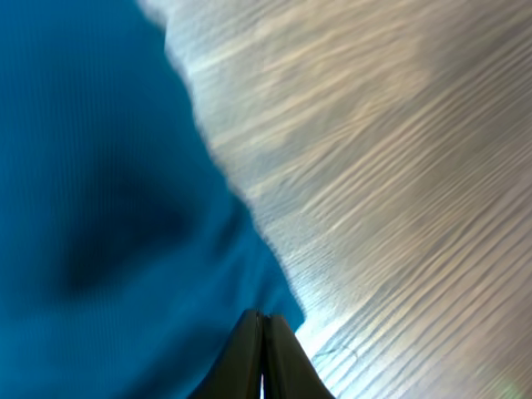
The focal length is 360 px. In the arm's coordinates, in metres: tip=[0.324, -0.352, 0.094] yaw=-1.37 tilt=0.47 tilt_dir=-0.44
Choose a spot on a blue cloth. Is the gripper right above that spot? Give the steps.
Blue cloth: pixel (92, 261)
Spot straight below the gripper: (209, 250)
Offset right in the image ~ -0.056 m
Offset up in the image ~ -0.002 m
Image right, in the arm's axes = (cos(yaw), sin(yaw)) = (cos(-1.37), sin(-1.37)) = (0.199, -0.980)
Image up, in the arm's axes = (-sin(yaw), cos(yaw)) = (0.980, 0.199)
Move = offset right * image right + offset up * image up = -0.056 * (0.199, -0.980) + (-0.002) * (0.980, 0.199) = (-0.013, 0.054) m
Goal = tip + move = (0.324, -0.352) + (-0.013, 0.054) = (0.311, -0.298) m
Distance to move = sqrt((-0.013)**2 + 0.054**2) = 0.056 m
Lined up (within 0.02 m)? 0.056 >= 0.02, so no
